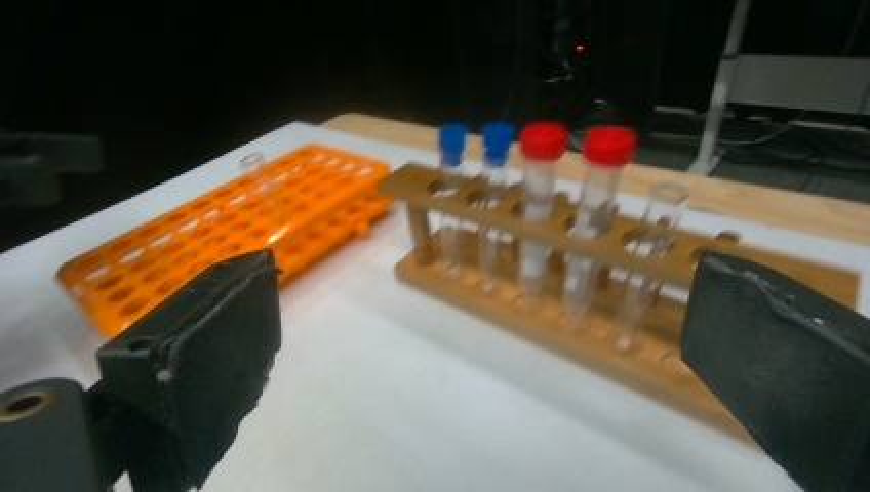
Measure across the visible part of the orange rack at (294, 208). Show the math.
Physical size ≈ 23.9 cm
Opposite edges: (87, 315), (387, 168)
Apparent size = √((387 − 87)² + (315 − 168)²) = 334 px
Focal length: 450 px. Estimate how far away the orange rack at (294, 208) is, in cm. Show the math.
Depth = focal length × physical size / apparent size = 450 × 23.9 / 334 = 32.2 cm
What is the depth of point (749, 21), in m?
1.543
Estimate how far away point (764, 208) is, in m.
0.386
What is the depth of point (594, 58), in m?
1.981
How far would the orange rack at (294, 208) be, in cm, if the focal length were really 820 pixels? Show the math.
Depth = focal length × physical size / apparent size = 820 × 23.9 / 334 = 58.7 cm
